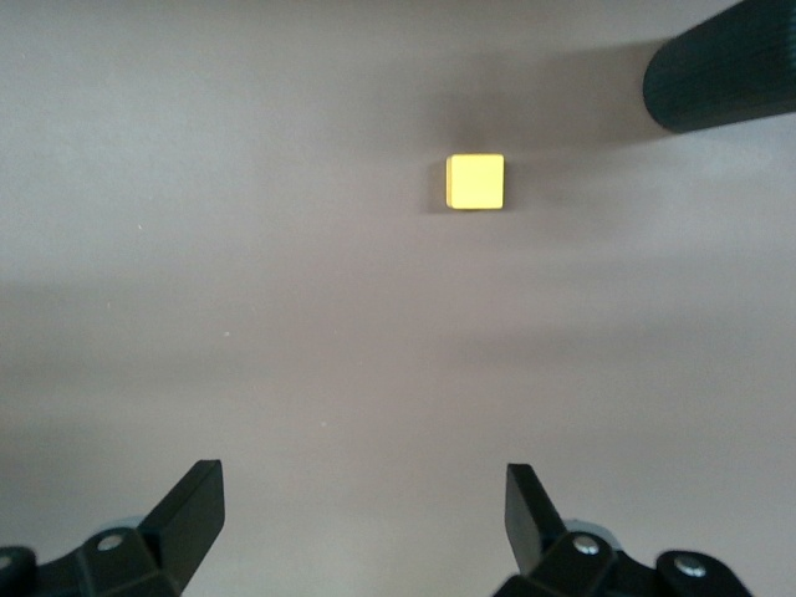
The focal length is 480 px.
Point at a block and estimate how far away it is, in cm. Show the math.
Location: (476, 182)
Opposite edges: (445, 181), (504, 181)
Size in the image = 504 - 445 = 59 px
Actual size ≈ 5.5 cm
Depth = focal length · actual size / size in the image = 480 · 5.5 / 59 = 44.7 cm
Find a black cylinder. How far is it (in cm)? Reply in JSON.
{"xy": [723, 82], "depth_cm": 37.5}
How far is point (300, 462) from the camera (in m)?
0.578
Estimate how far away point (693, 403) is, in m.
0.574
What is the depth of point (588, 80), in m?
0.488
